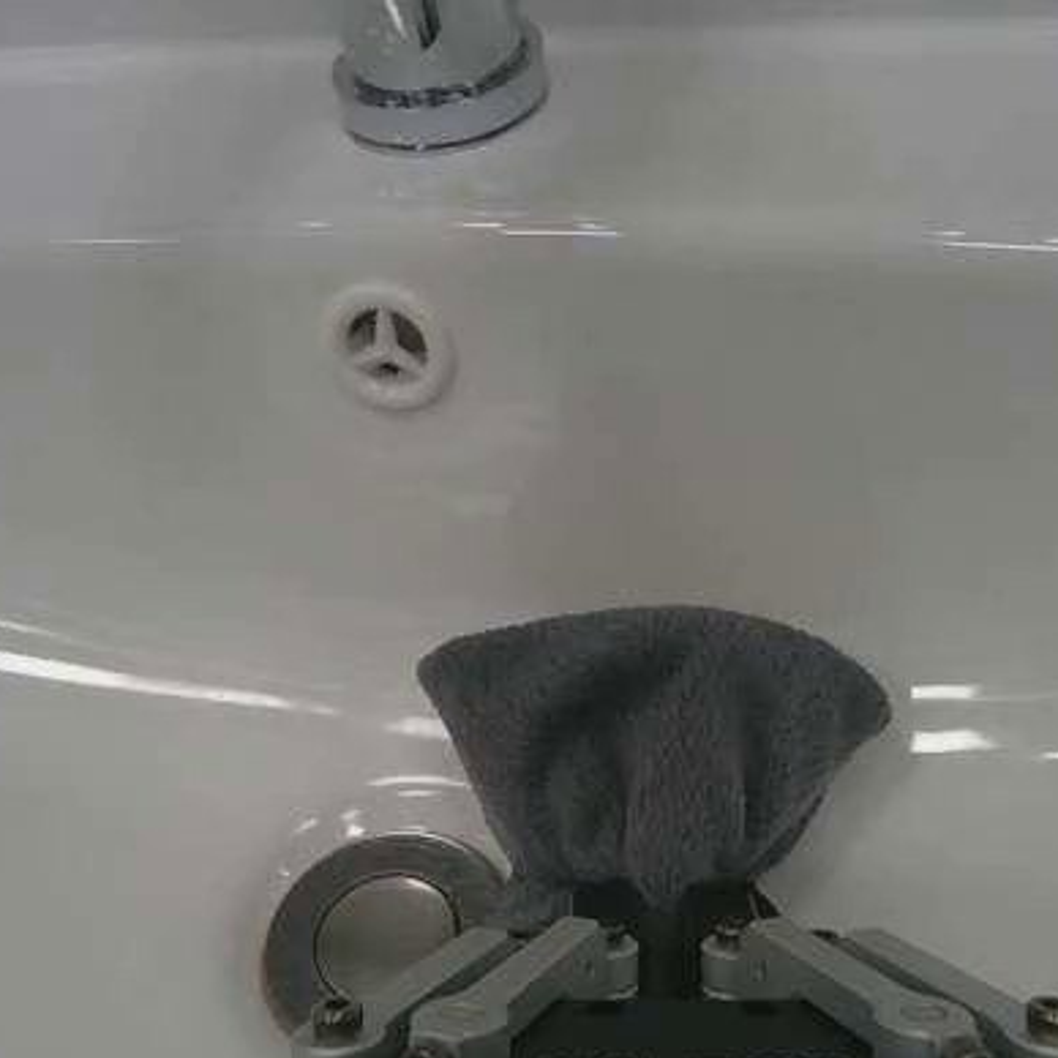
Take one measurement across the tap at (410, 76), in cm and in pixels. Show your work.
Actual size: about 4.7 cm
Edges: (334, 76), (546, 76)
Apparent size = 546 - 334 = 212 px
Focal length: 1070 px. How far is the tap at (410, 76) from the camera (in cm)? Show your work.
Depth = focal length * actual size / apparent size = 1070 * 4.7 / 212 = 23.7 cm
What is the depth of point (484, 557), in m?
0.26
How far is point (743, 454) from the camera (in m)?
0.23
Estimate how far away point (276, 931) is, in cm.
25.9
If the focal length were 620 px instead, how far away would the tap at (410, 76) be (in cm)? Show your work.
Depth = focal length * actual size / apparent size = 620 * 4.7 / 212 = 13.7 cm
